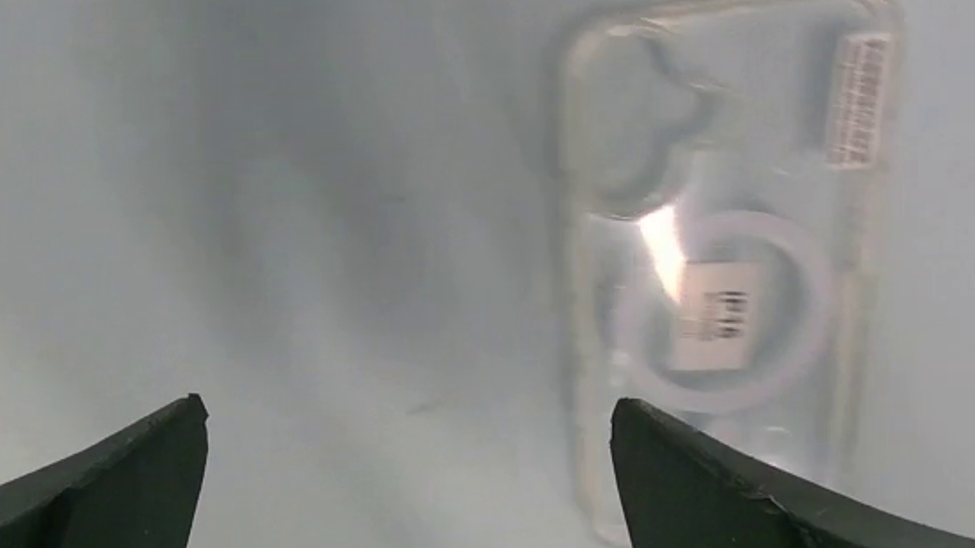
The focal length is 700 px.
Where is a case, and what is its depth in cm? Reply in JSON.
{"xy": [728, 121], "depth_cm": 16.8}
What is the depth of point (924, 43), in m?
0.159
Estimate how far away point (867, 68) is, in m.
0.161
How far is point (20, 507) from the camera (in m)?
0.088
